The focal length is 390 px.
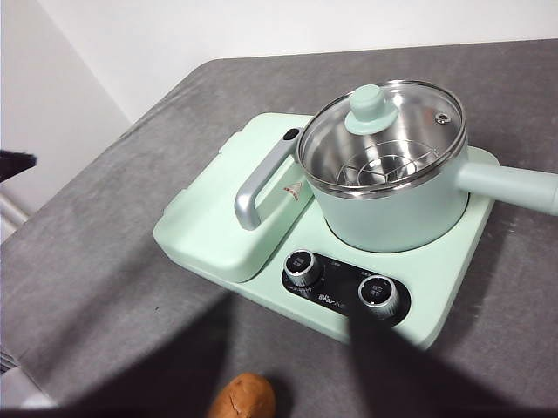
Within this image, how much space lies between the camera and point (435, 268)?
0.357 meters

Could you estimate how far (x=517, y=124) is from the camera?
1.679 ft

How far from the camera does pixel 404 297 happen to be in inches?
13.63

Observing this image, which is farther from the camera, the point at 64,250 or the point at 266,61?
the point at 266,61

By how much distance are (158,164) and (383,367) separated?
2.517 ft

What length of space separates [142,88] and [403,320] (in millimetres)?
1342

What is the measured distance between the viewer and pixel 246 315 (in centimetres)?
46.4

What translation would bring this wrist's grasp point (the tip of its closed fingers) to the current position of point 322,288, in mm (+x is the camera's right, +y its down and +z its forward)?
(34, 50, 261)

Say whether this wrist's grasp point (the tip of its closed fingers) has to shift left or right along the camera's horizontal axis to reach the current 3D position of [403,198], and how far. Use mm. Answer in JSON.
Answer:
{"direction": "right", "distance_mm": 98}

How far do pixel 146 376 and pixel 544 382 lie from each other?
35.3 centimetres

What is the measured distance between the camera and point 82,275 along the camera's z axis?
2.058ft

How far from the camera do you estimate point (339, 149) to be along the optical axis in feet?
1.350

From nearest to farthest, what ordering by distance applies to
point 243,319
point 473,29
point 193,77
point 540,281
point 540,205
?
point 540,205
point 540,281
point 243,319
point 473,29
point 193,77

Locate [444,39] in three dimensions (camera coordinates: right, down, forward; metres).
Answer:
(0.281, -0.300, 0.703)

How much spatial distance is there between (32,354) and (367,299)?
1.592 feet

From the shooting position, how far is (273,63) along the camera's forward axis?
92.3 cm

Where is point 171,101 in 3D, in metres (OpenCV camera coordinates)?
(-0.286, -0.266, 0.983)

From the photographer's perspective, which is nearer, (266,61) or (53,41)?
(266,61)

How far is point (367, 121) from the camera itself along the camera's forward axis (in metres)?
0.353

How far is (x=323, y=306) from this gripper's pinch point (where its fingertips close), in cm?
26.0

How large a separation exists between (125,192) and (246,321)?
1.411ft

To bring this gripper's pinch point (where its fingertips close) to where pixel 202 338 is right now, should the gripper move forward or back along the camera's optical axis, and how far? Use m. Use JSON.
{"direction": "back", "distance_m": 0.033}

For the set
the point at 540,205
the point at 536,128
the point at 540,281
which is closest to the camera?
the point at 540,205

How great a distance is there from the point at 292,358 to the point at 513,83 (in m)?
0.491

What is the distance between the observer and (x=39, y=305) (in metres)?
0.615

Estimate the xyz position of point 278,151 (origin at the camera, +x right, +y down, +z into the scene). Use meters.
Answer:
(-0.009, -0.063, 0.445)

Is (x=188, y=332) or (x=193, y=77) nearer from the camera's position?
(x=188, y=332)
